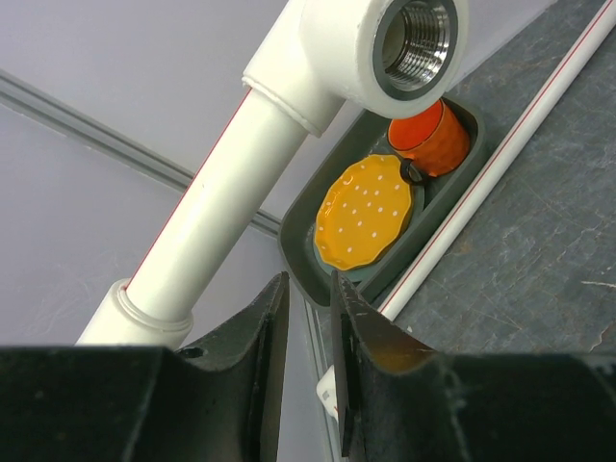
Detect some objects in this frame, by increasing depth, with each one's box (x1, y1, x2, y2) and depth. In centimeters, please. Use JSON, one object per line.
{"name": "white plastic pipe", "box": [78, 90, 308, 347], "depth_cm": 12.1}
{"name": "white plastic pipe", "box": [317, 0, 616, 418], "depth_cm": 44.3}
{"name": "orange mug", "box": [388, 99, 470, 177], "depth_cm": 48.5}
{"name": "gray plate", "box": [312, 167, 424, 283], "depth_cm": 55.3}
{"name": "yellow plate", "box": [315, 154, 413, 270], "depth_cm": 59.2}
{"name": "gray plate", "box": [278, 95, 490, 307], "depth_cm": 65.0}

